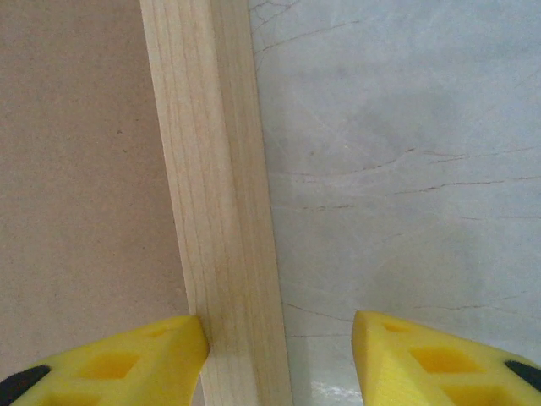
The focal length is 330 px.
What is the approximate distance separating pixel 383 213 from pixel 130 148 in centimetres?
8.4

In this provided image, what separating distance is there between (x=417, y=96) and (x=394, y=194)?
25mm

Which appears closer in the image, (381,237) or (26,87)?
(381,237)

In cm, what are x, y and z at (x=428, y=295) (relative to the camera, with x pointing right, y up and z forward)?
(4.4, -2.5, 9.1)

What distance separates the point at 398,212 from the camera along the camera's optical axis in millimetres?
89

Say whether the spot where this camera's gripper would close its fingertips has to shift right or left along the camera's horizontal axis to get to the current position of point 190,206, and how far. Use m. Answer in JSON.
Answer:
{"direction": "left", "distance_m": 0.021}

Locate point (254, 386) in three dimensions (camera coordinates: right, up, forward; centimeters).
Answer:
(-0.3, -4.9, 8.8)

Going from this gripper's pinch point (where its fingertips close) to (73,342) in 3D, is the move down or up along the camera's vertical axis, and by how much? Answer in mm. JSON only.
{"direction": "down", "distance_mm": 26}

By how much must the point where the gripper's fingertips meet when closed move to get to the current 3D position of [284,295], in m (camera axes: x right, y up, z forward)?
(0.004, 0.006, 0.012)

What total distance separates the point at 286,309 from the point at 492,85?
82 millimetres

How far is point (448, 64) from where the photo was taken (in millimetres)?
78

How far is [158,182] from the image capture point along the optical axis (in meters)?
0.11

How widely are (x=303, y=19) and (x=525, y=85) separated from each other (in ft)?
0.18

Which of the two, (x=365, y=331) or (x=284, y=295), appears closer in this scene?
(x=365, y=331)

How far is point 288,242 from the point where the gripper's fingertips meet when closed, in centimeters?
2.5

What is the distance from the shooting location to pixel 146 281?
0.401ft

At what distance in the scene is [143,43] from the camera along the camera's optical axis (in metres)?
0.10

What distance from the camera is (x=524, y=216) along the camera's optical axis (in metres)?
0.08

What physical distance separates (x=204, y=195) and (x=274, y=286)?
0.110 ft

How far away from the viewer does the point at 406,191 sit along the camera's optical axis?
87mm

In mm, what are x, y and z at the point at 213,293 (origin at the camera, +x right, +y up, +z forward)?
(-14, -23, 87)

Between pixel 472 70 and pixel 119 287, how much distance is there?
13.3 cm

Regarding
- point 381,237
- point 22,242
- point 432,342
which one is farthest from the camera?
point 22,242

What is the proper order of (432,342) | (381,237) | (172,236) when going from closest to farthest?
(432,342) < (381,237) < (172,236)

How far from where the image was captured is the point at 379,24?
0.08 m

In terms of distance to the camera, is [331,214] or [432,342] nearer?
[432,342]

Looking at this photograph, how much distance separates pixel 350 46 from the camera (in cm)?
8.4
